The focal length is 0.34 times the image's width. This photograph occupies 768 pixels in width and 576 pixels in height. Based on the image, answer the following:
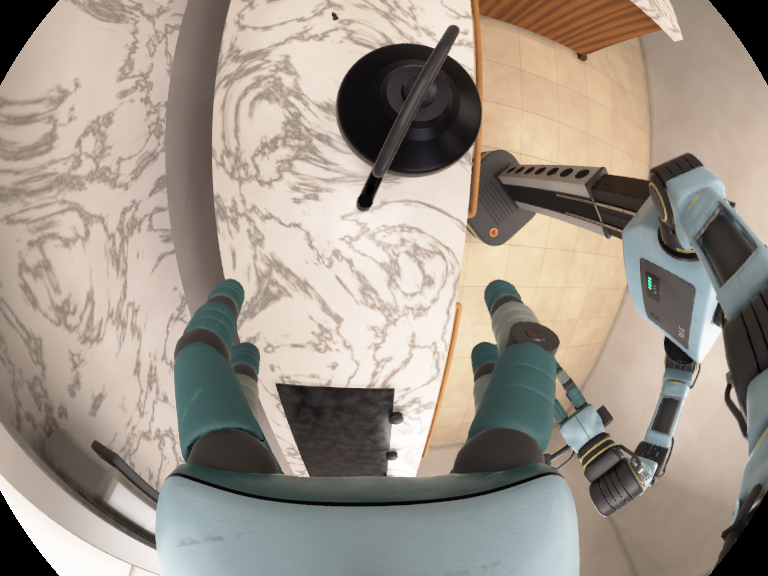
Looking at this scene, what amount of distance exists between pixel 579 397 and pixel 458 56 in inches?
28.79

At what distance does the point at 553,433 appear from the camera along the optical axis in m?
2.40

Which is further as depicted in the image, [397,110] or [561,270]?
[561,270]

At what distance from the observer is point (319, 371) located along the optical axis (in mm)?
768

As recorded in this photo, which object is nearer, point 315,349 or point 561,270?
point 315,349

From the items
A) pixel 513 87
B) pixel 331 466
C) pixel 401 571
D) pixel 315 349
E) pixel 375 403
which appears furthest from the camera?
pixel 513 87

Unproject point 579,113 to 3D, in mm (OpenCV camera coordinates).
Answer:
(1365, -1218, 1171)

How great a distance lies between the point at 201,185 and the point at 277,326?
73.0 cm

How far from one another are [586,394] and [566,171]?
273.4cm

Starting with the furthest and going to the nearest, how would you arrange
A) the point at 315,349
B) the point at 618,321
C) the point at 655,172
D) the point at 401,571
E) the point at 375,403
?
the point at 618,321, the point at 375,403, the point at 315,349, the point at 655,172, the point at 401,571

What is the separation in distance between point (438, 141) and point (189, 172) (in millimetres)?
986

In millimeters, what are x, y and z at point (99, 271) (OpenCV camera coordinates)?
(-598, -35, 313)

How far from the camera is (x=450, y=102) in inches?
10.26

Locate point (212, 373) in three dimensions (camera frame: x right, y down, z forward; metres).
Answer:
(-0.042, 0.021, 0.052)

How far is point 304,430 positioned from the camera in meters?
0.89

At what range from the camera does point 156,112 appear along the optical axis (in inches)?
15.13

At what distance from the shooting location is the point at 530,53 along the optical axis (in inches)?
40.04

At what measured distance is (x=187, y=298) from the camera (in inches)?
32.56

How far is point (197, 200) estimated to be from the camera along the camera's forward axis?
845 mm

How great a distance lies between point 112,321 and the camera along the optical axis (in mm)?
351

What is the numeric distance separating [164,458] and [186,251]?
0.74 metres

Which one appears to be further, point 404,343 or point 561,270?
point 561,270

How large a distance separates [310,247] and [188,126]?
78.5 centimetres
